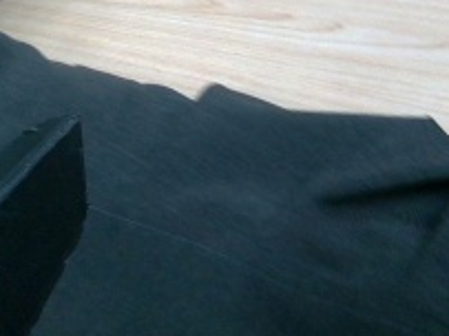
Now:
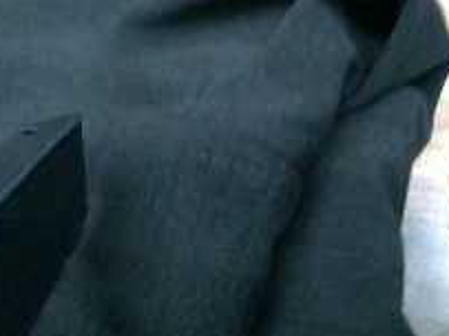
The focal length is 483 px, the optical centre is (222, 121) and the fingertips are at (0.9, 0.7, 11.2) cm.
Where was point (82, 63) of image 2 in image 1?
[266, 216]
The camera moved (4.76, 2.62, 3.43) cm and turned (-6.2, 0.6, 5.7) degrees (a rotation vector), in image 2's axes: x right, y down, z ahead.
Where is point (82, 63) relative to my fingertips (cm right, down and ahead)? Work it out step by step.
In image 1: (266, 216)
Lens distortion: small
Without the rotation = (266, 216) rotated by (6.2, -0.6, -5.7) degrees = (267, 158)
Disparity in x = 267 - 82 = 185 px
Pixels from centre = 267 - 222 = 45 px
Depth = (focal length · move right - pixels from centre · move ahead) / disparity = (483 · 4.76 - 45 · 3.43) / 185 = (2299.08 - 154.35) / 185 = 2144.73 / 185 = 11.6 cm
Right of the camera = (x - centre x) · depth / focal length = (82 - 222) · 11.6 / 483 = -3.4 cm
Down from the camera = (y - centre y) · depth / focal length = (63 - 121) · 11.6 / 483 = -1.4 cm
From the fingertips = (right, down, depth) - fingertips = (-3.4, -1.4, 11.6) - (0.9, 0.7, 11.2) = (-4.3, -2.1, 0.4) cm
Would closing now pinch that exact spot? no
